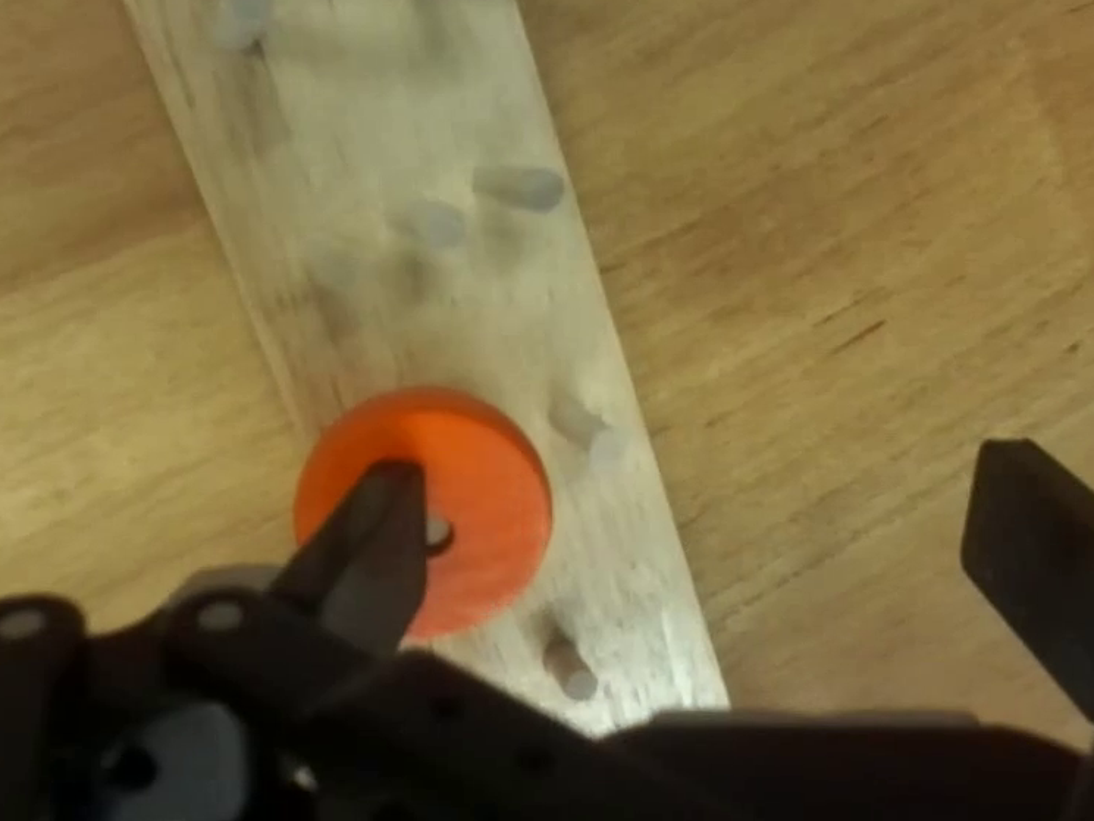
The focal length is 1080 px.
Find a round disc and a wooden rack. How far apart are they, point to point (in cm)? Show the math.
Round disc: pixel (489, 551), depth ~ 16.3 cm
Wooden rack: pixel (359, 138), depth ~ 16.2 cm
Difference in the image plane ~ 6.5 cm
Depth difference = 16.3 - 16.2 = 0.1 cm
Total distance = sqrt(difference in the image plane**2 + depth difference**2) = sqrt(6.5**2 + 0.1**2) = 6.5 cm
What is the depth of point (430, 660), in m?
0.095
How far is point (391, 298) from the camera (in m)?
0.171
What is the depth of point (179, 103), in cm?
16.2
